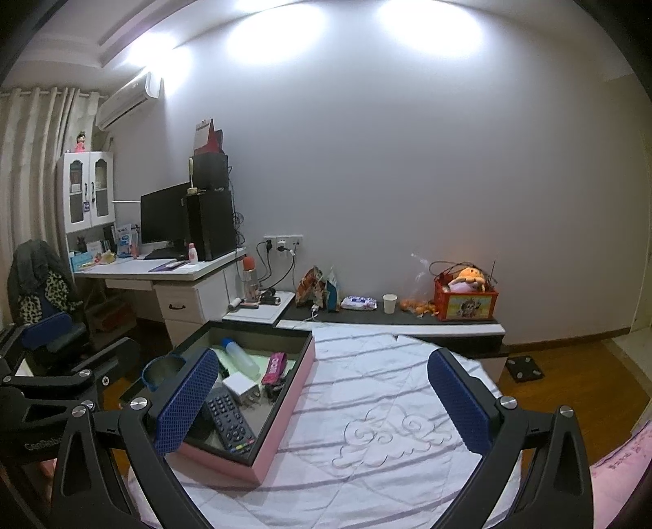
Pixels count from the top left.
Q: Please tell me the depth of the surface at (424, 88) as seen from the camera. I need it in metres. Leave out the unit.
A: 1.038
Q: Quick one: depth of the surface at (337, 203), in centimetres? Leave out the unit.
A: 135.4
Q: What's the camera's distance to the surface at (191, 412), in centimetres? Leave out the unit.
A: 7.9
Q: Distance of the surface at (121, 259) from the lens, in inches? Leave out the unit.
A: 64.4
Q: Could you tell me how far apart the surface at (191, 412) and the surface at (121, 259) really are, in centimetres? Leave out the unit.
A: 226.7
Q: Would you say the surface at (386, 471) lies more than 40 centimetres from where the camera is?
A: No.
